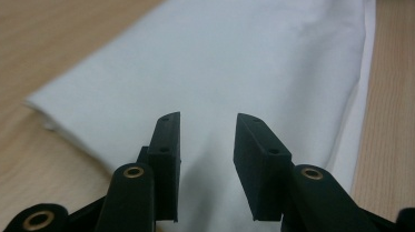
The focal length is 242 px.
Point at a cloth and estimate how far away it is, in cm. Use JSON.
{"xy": [238, 63], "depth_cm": 19.9}
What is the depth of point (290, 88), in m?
0.189
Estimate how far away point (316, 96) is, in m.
0.186
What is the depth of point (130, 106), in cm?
16.4
